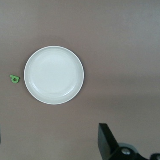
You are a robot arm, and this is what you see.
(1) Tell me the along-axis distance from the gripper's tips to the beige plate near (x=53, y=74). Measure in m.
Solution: 0.414
